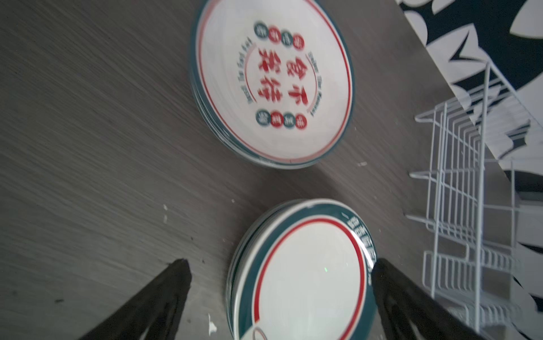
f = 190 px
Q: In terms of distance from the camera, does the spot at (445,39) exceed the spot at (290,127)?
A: yes
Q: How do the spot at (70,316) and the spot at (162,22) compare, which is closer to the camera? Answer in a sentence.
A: Comparing how far the spot at (70,316) and the spot at (162,22) are from the camera, the nearer is the spot at (70,316).
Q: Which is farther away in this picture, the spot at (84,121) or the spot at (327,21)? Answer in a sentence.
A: Between the spot at (84,121) and the spot at (327,21), the one lying at greater depth is the spot at (327,21).
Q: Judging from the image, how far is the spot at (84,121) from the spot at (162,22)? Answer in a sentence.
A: A string stretched from the spot at (84,121) to the spot at (162,22) would measure 0.121 m.
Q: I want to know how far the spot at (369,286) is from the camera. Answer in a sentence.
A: The range from the camera to the spot at (369,286) is 0.243 m.
